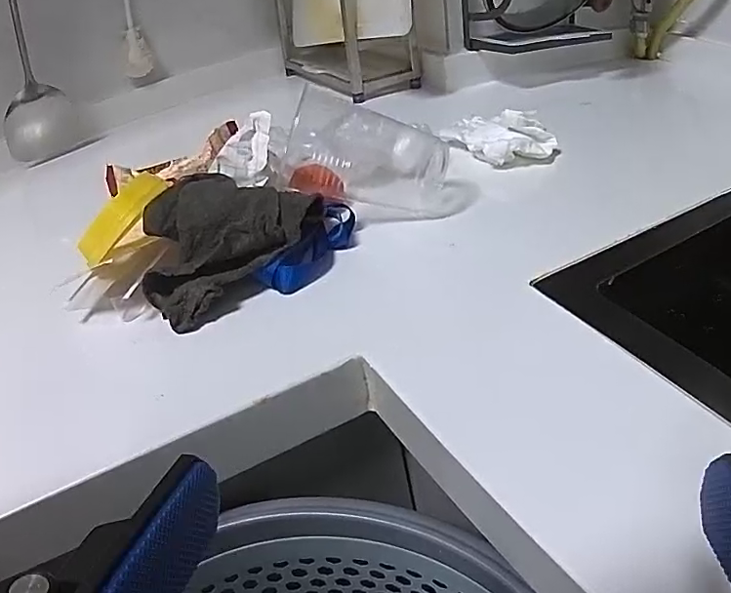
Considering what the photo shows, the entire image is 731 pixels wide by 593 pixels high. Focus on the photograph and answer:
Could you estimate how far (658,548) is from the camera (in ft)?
0.552

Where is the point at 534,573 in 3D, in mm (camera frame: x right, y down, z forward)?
(58, 100, 194)

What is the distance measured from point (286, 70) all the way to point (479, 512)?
69.9 centimetres

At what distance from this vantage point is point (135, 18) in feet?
2.163

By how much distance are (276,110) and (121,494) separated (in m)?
0.487

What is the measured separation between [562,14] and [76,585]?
0.692 metres

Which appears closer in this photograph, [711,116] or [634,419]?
[634,419]

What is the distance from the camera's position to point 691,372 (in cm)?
23.1

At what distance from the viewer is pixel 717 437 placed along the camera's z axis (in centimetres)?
20.0

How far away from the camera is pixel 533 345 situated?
263 mm

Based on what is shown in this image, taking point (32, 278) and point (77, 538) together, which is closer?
point (77, 538)

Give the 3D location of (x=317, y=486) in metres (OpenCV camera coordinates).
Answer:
(-0.028, 0.104, 0.320)

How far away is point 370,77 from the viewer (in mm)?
611

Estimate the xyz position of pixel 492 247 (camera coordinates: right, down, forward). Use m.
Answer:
(0.072, -0.028, 0.336)

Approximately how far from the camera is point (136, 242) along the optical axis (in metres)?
0.351

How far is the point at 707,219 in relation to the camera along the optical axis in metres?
0.334

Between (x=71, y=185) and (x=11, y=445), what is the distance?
1.217ft

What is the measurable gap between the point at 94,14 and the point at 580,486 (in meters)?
0.734

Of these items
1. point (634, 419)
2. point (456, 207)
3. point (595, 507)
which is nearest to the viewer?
point (595, 507)

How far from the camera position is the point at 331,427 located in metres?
0.288

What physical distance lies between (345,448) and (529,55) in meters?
0.506

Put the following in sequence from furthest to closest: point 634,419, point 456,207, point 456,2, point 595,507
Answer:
point 456,2 → point 456,207 → point 634,419 → point 595,507

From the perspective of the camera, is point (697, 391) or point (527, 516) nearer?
point (527, 516)
